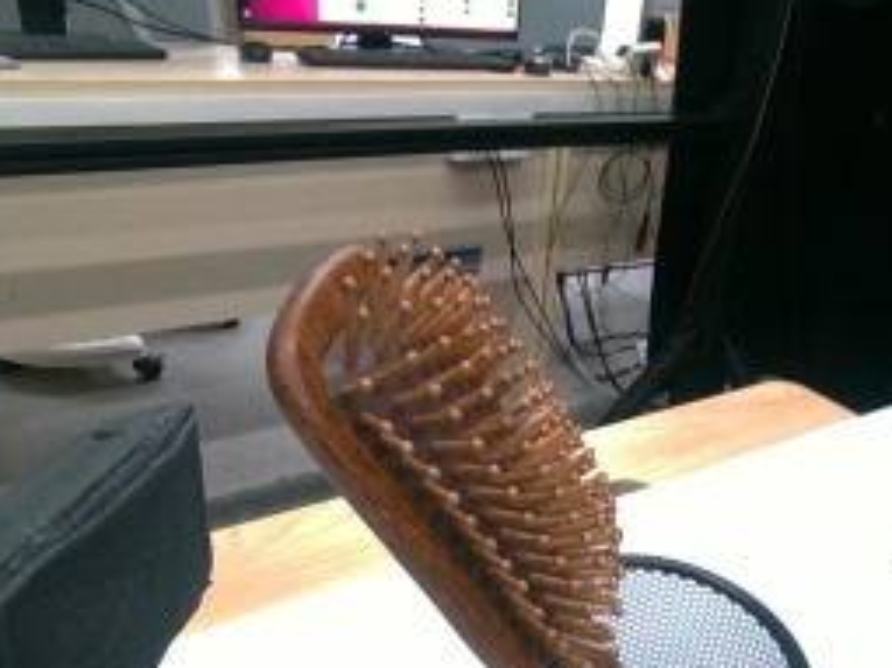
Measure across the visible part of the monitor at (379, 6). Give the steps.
Actual size ≈ 60.4 cm
Endpoints: (239, 6), (519, 6)
Size in the image = 519 − 239 = 280 px
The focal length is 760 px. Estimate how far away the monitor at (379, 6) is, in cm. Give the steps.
Distance = focal length × actual size ÷ size in the image = 760 × 60.4 ÷ 280 = 163.9 cm
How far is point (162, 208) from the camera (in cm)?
124.3
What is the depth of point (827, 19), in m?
1.29
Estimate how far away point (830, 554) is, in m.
0.43
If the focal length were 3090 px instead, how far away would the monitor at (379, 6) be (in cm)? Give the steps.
Distance = focal length × actual size ÷ size in the image = 3090 × 60.4 ÷ 280 = 666.6 cm
